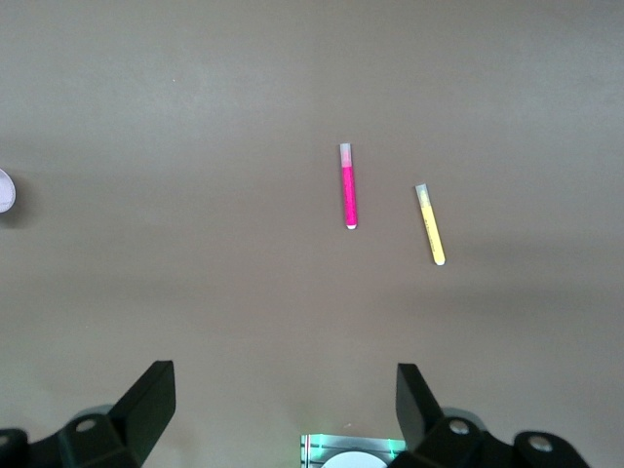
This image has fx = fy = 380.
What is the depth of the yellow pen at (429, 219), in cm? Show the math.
Actual size ≈ 13.2 cm
Edge pixels: (420, 184), (441, 265)
Apparent size = sqrt((441 - 420)^2 + (265 - 184)^2) = 84 px
Distance = focal length * actual size / apparent size = 380 * 13.2 / 84 = 59.7 cm
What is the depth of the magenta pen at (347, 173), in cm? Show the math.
Actual size ≈ 13.3 cm
Edge pixels: (345, 143), (352, 229)
Apparent size = sqrt((352 - 345)^2 + (229 - 143)^2) = 86 px
Distance = focal length * actual size / apparent size = 380 * 13.3 / 86 = 58.8 cm
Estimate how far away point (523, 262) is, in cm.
59.2
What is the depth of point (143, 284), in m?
0.661
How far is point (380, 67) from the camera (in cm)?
54.8
